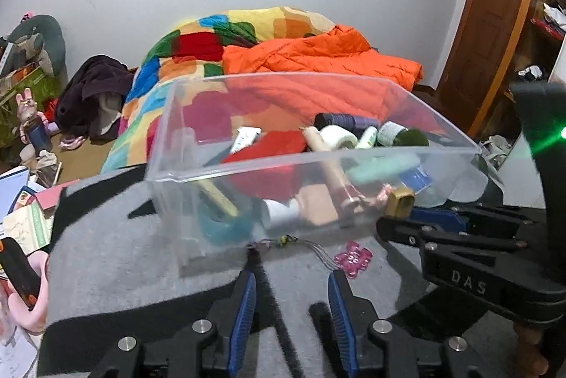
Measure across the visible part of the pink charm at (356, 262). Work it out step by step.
Real size ≈ 2.1 cm
Opposite edges: (344, 250), (365, 270)
Apparent size = √((365 − 344)² + (270 − 250)²) = 29 px
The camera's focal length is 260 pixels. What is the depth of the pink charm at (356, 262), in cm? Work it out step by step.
Distance from the camera = focal length × real size / apparent size = 260 × 2.1 / 29 = 18.8 cm
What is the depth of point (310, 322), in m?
0.145
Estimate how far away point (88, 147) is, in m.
0.630
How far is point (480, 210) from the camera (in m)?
0.156
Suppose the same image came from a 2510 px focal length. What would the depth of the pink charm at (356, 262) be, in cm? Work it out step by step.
Distance from the camera = focal length × real size / apparent size = 2510 × 2.1 / 29 = 181.8 cm
